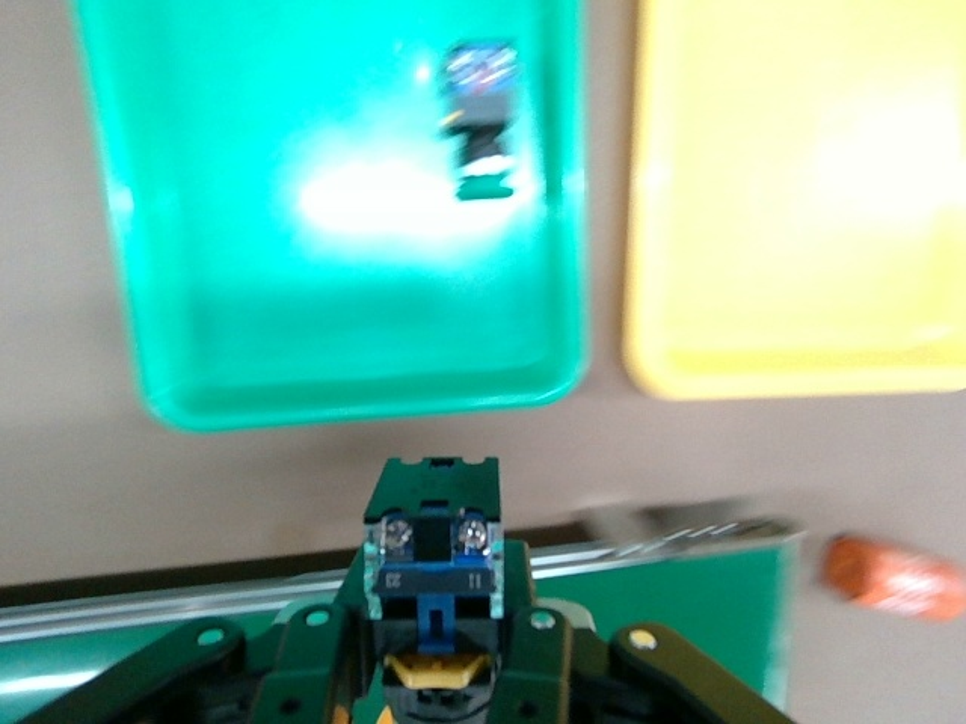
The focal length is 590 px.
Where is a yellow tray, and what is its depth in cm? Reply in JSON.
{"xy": [796, 263], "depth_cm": 37.8}
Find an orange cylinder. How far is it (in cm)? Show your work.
Pixel: (877, 573)
Edge pixels: (888, 610), (904, 547)
Apparent size = sqrt((904 - 888)**2 + (610 - 547)**2) = 65 px
Actual size ~ 4.7 cm
Distance from the camera = focal length * actual size / apparent size = 590 * 4.7 / 65 = 42.7 cm
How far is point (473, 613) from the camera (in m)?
0.120
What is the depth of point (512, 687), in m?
0.091
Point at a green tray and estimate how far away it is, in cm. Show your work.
Pixel: (313, 279)
Edge pixels: (111, 215), (581, 211)
Apparent size = sqrt((581 - 111)**2 + (215 - 211)**2) = 470 px
Actual size ~ 25.2 cm
Distance from the camera = focal length * actual size / apparent size = 590 * 25.2 / 470 = 31.6 cm
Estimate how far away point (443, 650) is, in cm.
12.0
